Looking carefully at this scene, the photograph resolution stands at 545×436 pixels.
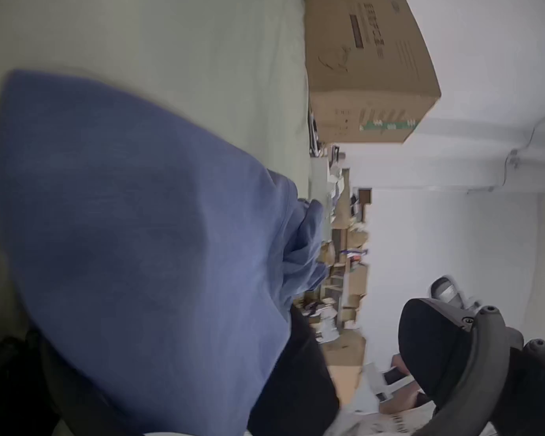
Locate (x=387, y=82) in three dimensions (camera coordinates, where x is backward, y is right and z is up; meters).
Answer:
(-0.596, 0.392, 0.449)

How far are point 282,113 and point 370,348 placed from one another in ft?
13.042

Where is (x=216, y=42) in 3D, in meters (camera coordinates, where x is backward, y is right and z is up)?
(-0.131, -0.044, 0.132)

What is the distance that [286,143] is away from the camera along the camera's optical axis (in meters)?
0.399

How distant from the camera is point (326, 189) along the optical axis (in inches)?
28.46

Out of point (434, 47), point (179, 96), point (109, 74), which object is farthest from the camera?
point (434, 47)

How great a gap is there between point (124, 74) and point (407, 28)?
1.043 meters

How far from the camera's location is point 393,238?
3.122m

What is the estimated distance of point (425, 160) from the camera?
106.48 inches

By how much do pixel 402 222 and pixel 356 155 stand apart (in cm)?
129.0

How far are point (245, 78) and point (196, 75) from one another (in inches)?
3.61

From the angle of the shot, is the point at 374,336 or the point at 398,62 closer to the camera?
the point at 398,62

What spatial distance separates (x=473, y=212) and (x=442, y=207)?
0.688m

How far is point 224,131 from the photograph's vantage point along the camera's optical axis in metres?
0.165

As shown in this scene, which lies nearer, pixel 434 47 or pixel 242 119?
pixel 242 119

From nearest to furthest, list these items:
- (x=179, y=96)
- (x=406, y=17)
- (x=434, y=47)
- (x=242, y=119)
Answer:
(x=179, y=96) < (x=242, y=119) < (x=406, y=17) < (x=434, y=47)

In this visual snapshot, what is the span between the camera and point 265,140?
273 mm

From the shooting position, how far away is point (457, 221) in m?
2.832

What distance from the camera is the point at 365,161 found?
2.964 m

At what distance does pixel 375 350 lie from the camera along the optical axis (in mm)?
3087

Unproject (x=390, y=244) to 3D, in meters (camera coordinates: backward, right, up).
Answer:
(-3.136, 1.808, -0.440)

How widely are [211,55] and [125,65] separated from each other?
0.084 metres
